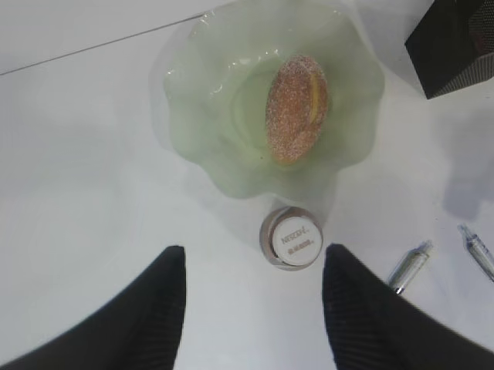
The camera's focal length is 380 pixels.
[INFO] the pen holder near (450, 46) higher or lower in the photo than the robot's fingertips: higher
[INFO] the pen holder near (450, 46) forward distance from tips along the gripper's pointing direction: 26.9 cm
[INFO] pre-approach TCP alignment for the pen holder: 18.2 cm to the right; 5.5 cm up
